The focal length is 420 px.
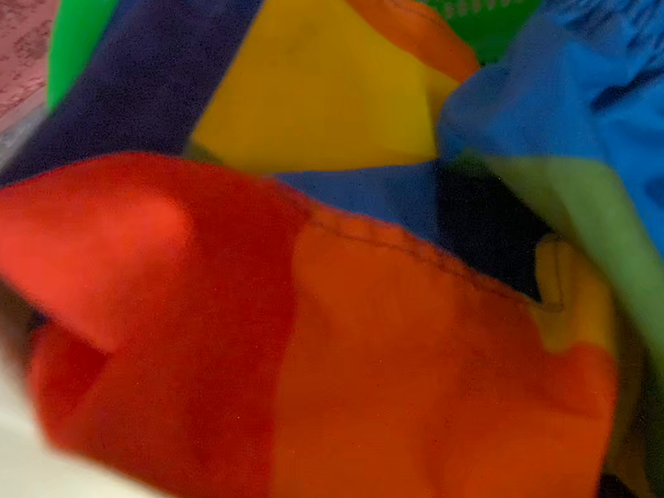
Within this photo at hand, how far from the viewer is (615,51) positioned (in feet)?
0.266

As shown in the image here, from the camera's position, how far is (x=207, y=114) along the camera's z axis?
11.0cm

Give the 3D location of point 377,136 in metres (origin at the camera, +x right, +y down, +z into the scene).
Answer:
(0.013, -0.027, 0.111)

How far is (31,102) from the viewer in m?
0.366

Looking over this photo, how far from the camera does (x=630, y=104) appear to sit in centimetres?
7.8

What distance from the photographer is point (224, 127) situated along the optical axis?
10.9 centimetres

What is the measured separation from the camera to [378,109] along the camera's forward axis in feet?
0.378

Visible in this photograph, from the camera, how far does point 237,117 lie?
0.362 feet

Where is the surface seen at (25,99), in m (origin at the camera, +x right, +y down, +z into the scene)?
(-0.221, -0.103, 0.370)

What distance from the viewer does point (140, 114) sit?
0.360 feet

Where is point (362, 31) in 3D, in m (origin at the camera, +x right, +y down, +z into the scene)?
(0.010, -0.060, 0.127)

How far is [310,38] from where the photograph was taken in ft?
0.401
